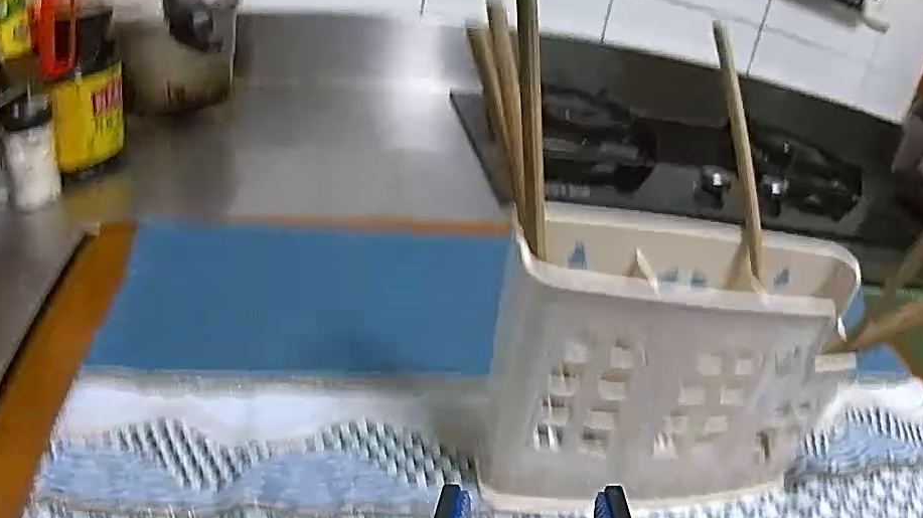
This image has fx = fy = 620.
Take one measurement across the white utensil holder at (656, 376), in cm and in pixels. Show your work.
True size ≈ 14.9 cm
Edge pixels: (659, 499), (686, 220)
Size in the image = √((686 − 659)² + (499 − 220)²) = 280 px
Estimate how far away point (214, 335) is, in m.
0.37
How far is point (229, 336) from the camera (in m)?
0.38
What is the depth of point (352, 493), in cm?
30.4
